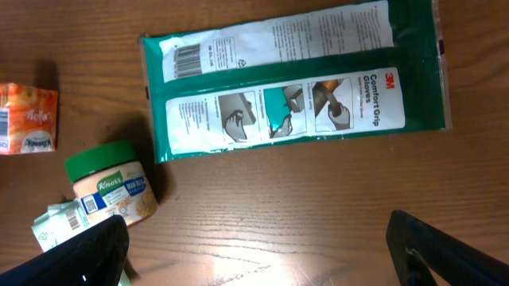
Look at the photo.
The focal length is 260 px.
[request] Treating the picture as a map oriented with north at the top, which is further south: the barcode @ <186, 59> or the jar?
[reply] The jar.
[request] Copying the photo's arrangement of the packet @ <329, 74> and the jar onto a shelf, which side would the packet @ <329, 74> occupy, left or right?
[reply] Right.
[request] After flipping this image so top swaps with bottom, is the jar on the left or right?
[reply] Left.
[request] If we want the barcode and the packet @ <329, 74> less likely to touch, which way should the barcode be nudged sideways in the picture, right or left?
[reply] Left.
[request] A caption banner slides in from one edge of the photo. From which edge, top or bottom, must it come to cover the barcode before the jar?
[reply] Top.
